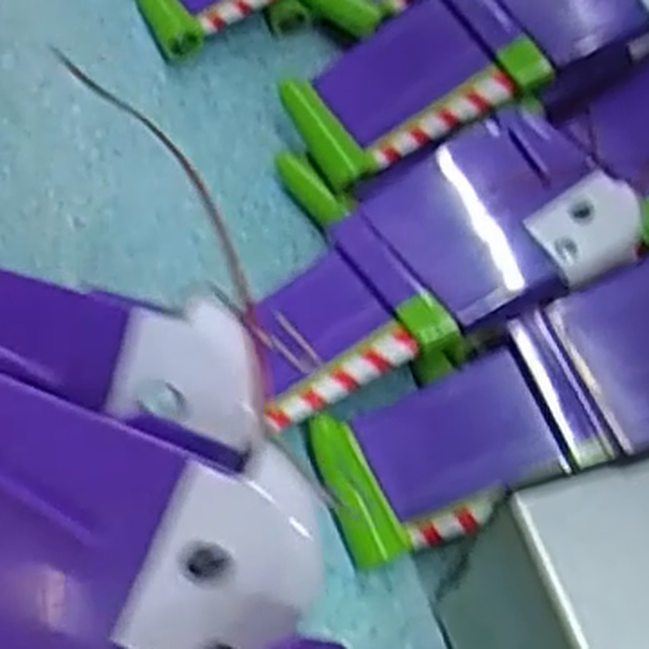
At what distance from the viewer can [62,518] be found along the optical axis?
11.5 centimetres

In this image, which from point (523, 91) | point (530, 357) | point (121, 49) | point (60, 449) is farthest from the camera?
point (121, 49)

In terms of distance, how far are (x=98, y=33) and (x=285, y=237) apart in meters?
0.095

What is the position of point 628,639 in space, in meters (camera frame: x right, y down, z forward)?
(0.049, 0.051, 0.180)

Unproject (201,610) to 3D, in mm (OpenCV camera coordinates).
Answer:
(-14, 32, 121)

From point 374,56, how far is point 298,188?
0.044m

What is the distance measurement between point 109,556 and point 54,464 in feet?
0.039

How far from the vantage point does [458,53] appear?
0.302 metres

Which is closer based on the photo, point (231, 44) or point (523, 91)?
point (523, 91)

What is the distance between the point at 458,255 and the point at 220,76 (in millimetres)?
110

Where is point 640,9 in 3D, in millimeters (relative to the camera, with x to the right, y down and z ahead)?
(86, -86, 293)

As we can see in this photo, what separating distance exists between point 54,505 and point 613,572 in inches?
4.19

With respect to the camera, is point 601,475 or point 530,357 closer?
point 601,475

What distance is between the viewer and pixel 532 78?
11.68 inches

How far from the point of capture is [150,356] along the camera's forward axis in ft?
0.431

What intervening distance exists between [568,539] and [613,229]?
4.20 inches

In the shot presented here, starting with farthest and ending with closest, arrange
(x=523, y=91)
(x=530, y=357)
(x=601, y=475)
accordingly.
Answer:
(x=523, y=91)
(x=530, y=357)
(x=601, y=475)

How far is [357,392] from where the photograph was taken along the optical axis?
266 mm

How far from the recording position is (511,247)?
0.890ft

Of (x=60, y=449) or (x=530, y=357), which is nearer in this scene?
(x=60, y=449)

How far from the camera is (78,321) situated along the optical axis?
0.130 meters

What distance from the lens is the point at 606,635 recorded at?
0.181m

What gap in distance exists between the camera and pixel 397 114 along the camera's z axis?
0.979 ft
